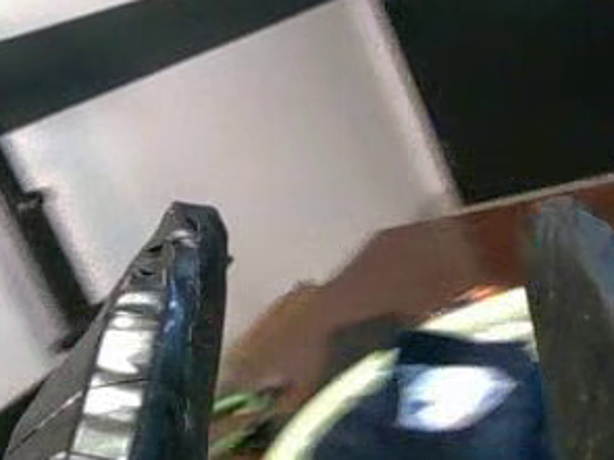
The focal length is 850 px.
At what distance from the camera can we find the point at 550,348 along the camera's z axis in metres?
0.097

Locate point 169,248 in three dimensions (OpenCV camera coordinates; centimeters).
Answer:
(-1.5, 0.2, 9.1)

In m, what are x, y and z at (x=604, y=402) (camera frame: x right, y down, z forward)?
(0.028, 0.016, 0.082)

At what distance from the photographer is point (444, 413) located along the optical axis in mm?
446

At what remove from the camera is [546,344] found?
0.098m

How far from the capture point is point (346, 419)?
471 millimetres

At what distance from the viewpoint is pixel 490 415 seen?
427 mm

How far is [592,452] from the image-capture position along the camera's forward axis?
8.4 cm

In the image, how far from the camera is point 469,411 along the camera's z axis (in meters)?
0.441

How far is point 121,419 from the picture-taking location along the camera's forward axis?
72 millimetres

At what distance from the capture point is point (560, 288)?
0.094 m
